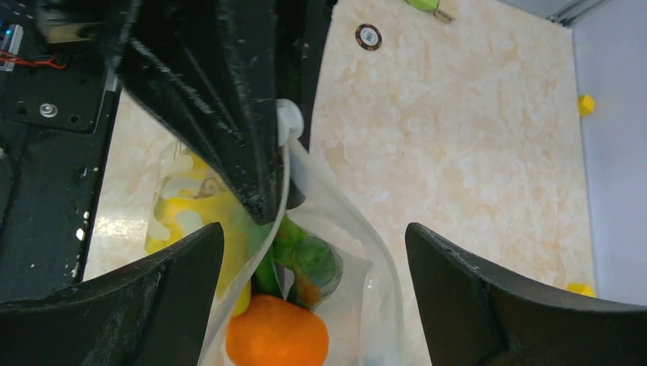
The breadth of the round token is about 3.8 cm.
